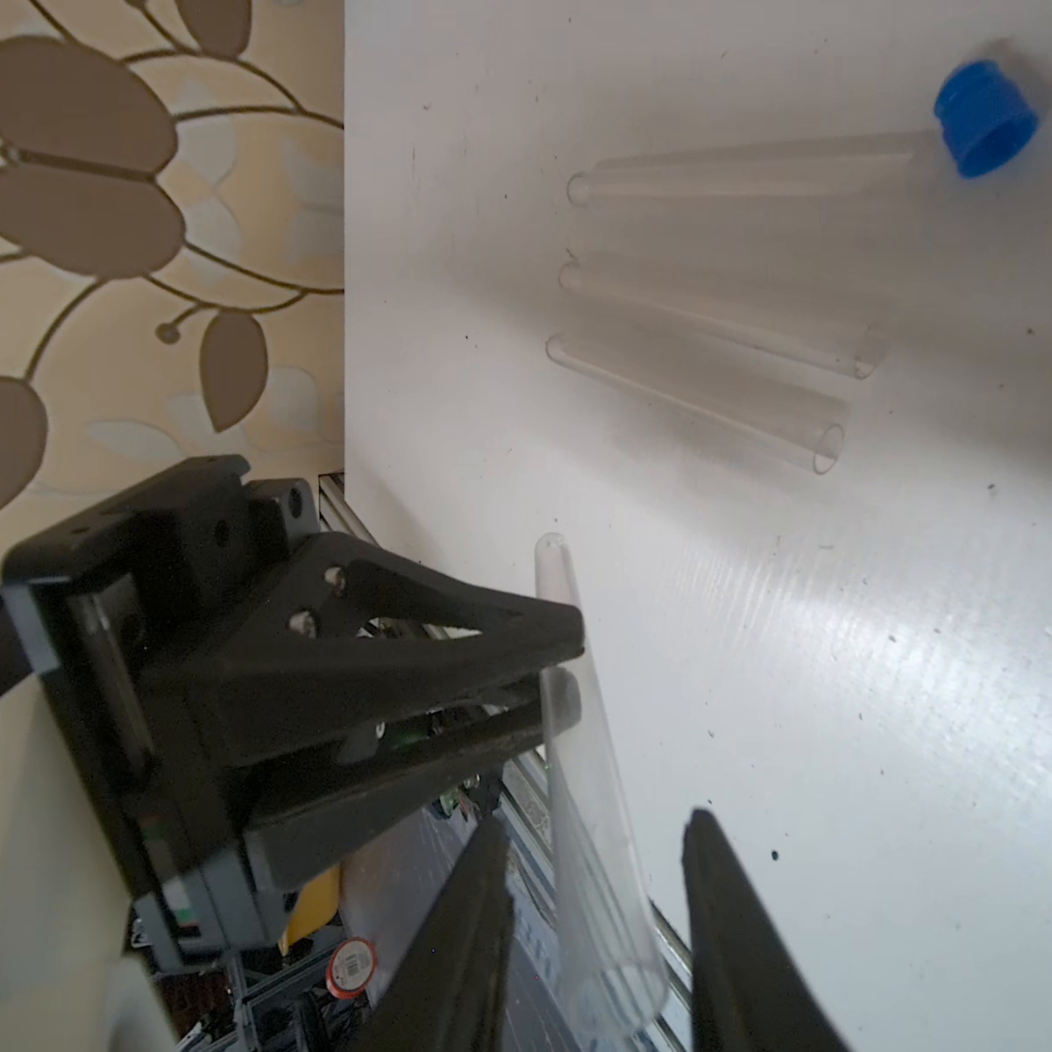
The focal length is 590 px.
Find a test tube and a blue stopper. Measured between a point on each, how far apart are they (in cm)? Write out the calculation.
Test tube: pixel (787, 418), depth ≈ 19.0 cm
Blue stopper: pixel (985, 115), depth ≈ 13.2 cm
Difference in the image plane ≈ 6.0 cm
Depth difference = 19.0 - 13.2 = 5.8 cm
Distance = √(difference in the image plane² + depth difference²) = √(6.0² + 5.8²) = 8.3 cm
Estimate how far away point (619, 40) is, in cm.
22.8
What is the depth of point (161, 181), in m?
0.476
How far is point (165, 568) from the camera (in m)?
0.126
